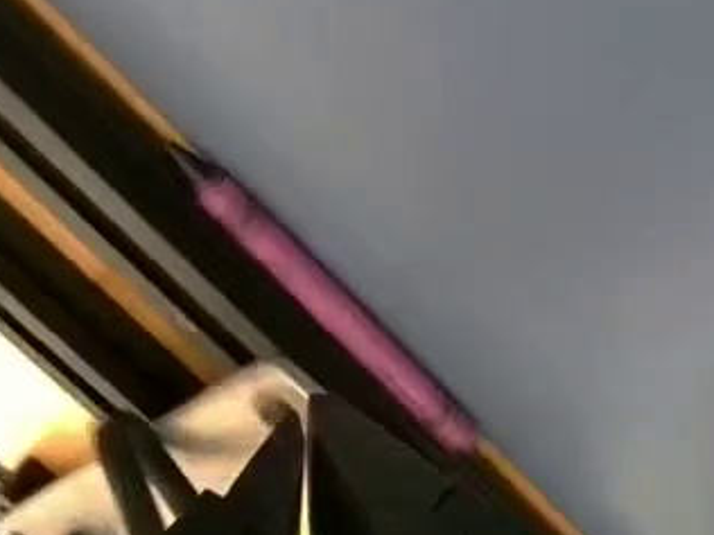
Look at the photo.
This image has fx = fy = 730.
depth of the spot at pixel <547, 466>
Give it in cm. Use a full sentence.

In this image, the depth of the spot at pixel <547, 466> is roughly 16.7 cm.

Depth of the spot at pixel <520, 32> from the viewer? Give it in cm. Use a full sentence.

The estimated depth of the spot at pixel <520, 32> from the camera is 11.7 cm.

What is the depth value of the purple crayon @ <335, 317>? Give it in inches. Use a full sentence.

The purple crayon @ <335, 317> lies at roughly 6.1 in from the camera.

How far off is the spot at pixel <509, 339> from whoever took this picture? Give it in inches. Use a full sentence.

Along the camera's viewing axis, the spot at pixel <509, 339> is 5.9 in out.

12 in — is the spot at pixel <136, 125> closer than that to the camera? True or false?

True.

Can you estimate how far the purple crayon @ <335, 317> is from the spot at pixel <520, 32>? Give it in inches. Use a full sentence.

A straight line from the spot at pixel <520, 32> to the purple crayon @ <335, 317> would be 2.6 in long.

